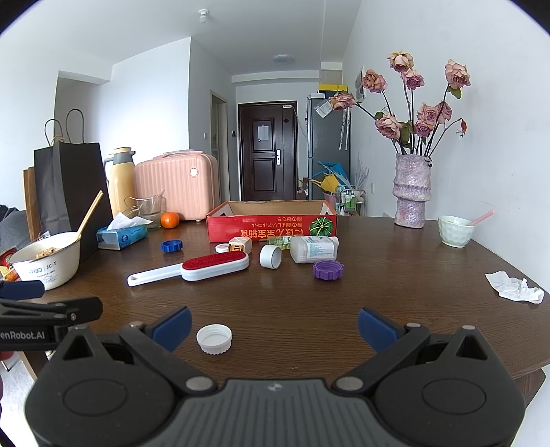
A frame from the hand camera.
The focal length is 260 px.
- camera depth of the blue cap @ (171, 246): 58 cm
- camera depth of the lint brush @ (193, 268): 44 cm
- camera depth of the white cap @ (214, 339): 28 cm
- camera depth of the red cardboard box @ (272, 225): 63 cm
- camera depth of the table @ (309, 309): 36 cm
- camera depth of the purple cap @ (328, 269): 44 cm
